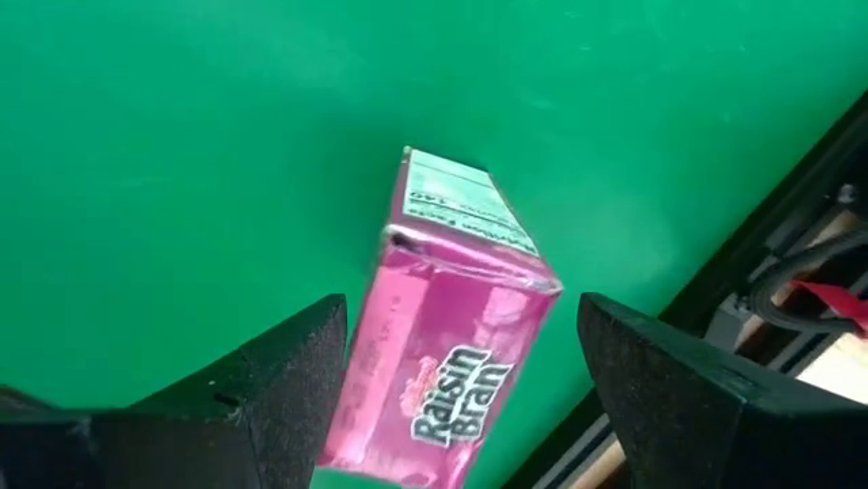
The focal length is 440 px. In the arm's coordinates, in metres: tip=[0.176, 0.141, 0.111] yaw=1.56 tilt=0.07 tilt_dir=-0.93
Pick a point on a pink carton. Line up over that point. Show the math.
Pink carton: pixel (465, 287)
Going straight down, the gripper lands at: (473, 318)
Gap right in the picture ≈ -0.002 m
Gap up in the picture ≈ 0.012 m
Picture right, in the arm's axes = (cos(yaw), sin(yaw)) = (cos(1.56), sin(1.56)) = (0.011, 1.000)
Picture up, in the arm's axes = (-sin(yaw), cos(yaw)) = (-1.000, 0.011)
Move = gap right · picture right + gap up · picture up = -0.002 · (0.011, 1.000) + 0.012 · (-1.000, 0.011) = (-0.012, -0.002) m
Goal = tip + move = (0.176, 0.141) + (-0.012, -0.002) = (0.164, 0.139) m
Distance to move = √((-0.012)² + (-0.002)²) = 0.012 m
Lined up already (within 0.02 m)? 0.012 < 0.02, so yes
